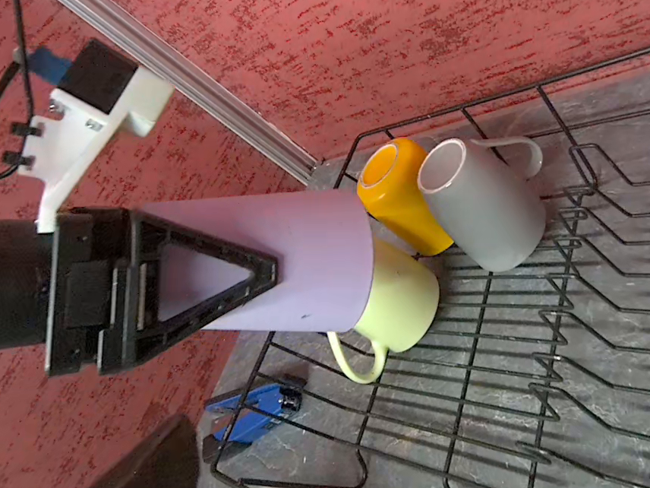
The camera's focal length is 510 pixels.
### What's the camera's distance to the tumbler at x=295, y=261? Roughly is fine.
31 centimetres.

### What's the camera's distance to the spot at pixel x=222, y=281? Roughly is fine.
30 centimetres.

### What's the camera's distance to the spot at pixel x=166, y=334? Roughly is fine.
27 centimetres.

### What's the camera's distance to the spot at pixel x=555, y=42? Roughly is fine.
49 centimetres.

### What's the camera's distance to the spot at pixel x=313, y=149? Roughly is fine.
93 centimetres.

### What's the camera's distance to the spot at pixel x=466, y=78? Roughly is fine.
60 centimetres.

